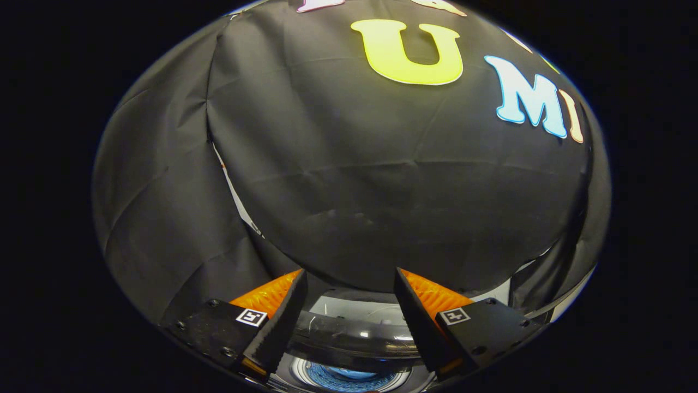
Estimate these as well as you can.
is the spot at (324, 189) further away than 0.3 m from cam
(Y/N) Y
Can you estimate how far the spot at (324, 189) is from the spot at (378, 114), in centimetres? Best guess: 30.4 cm.
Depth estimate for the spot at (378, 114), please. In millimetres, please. Somewhere near 426 mm.
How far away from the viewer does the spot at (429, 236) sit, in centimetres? Around 61.7 cm.
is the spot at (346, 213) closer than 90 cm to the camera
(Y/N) Y
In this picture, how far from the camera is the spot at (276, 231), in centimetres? It's roughly 62.3 cm from the lens.
